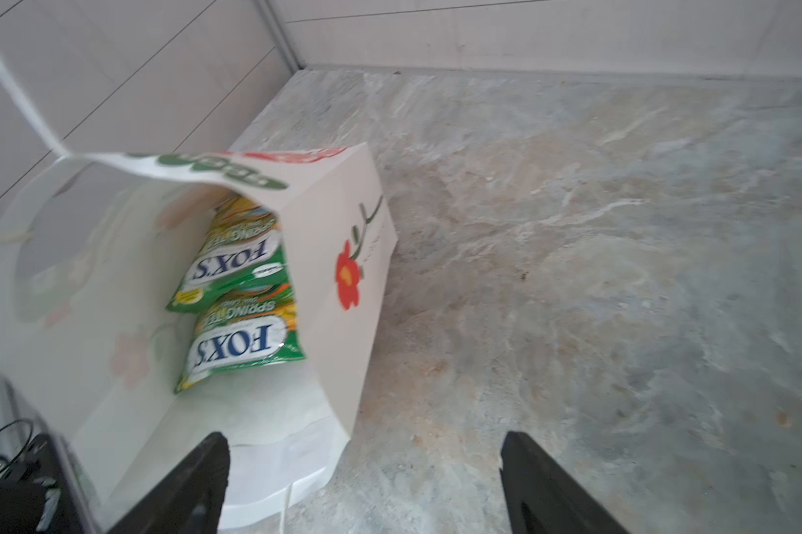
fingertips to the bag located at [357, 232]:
6 inches.
